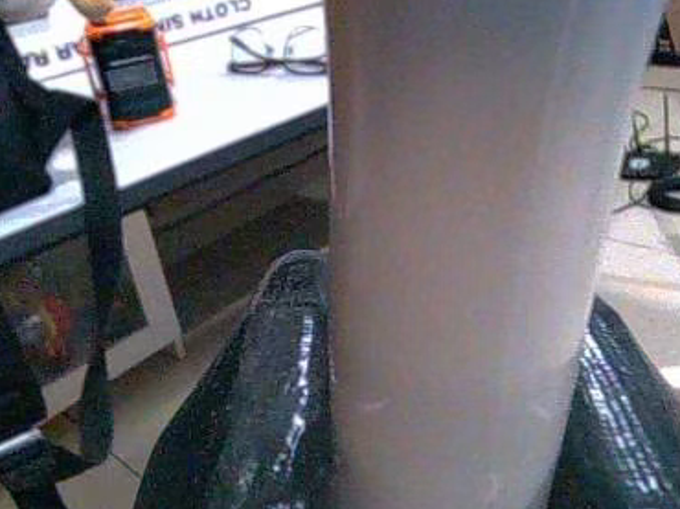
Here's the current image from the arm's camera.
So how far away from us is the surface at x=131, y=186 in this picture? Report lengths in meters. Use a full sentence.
Looking through the camera, the surface at x=131, y=186 is about 0.499 m away.

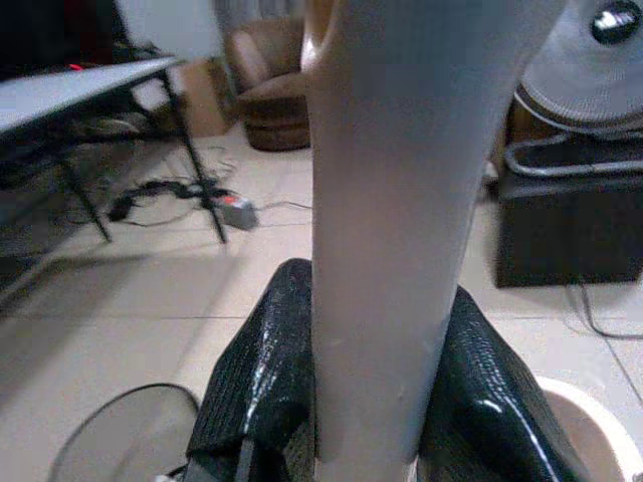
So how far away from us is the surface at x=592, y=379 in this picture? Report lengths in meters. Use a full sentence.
Looking through the camera, the surface at x=592, y=379 is about 0.823 m away.

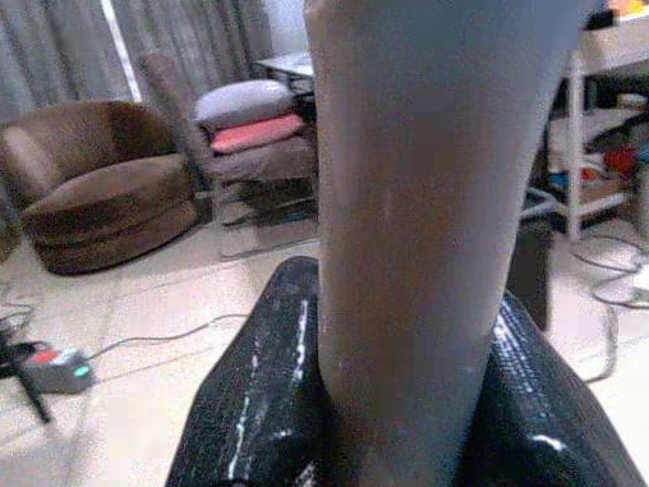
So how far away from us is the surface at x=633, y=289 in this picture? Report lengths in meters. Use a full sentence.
Looking through the camera, the surface at x=633, y=289 is about 1.279 m away.

